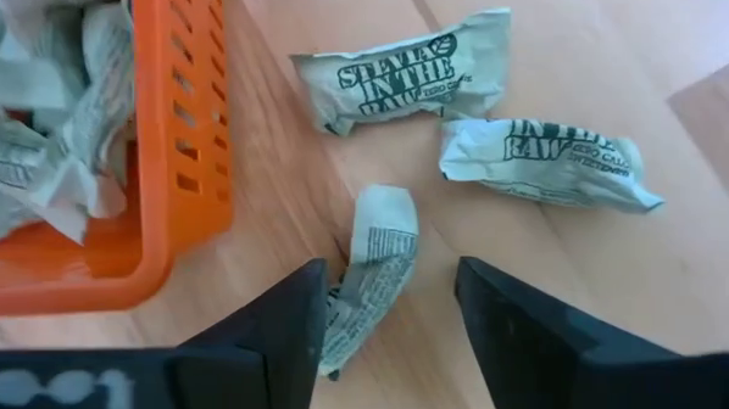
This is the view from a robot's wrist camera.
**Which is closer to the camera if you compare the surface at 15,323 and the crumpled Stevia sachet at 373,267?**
The crumpled Stevia sachet at 373,267.

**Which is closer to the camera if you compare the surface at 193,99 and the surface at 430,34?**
The surface at 193,99.

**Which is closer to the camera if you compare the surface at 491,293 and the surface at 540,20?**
The surface at 491,293.

